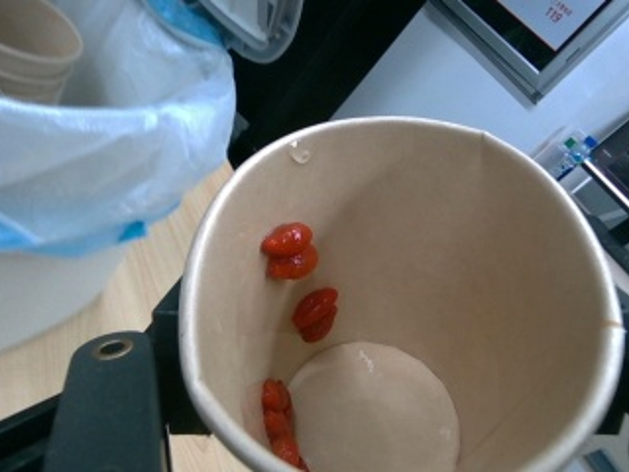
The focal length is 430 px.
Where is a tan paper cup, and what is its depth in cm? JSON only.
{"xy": [458, 376], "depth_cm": 13.4}
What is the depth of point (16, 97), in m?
0.265
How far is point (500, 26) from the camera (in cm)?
135.8
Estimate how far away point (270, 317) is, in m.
0.111
